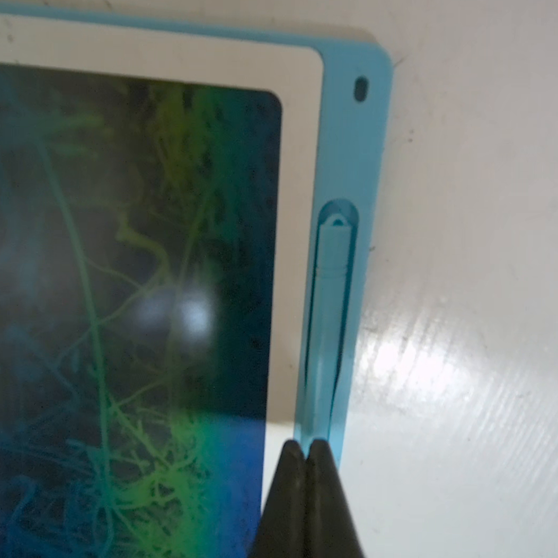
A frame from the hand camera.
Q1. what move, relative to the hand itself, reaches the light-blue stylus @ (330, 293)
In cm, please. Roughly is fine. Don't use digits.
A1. right: one centimetre, then up: four centimetres, then forward: two centimetres

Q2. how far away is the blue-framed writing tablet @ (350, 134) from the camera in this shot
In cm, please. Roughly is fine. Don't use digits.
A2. eight centimetres

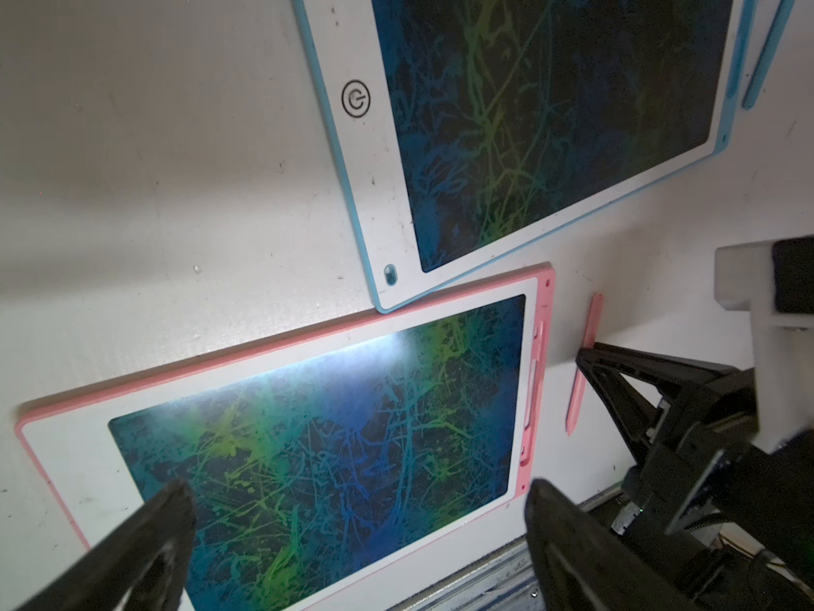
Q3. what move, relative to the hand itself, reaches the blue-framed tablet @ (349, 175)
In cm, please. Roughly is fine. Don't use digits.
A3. left: zero centimetres, then up: seven centimetres, then forward: ten centimetres

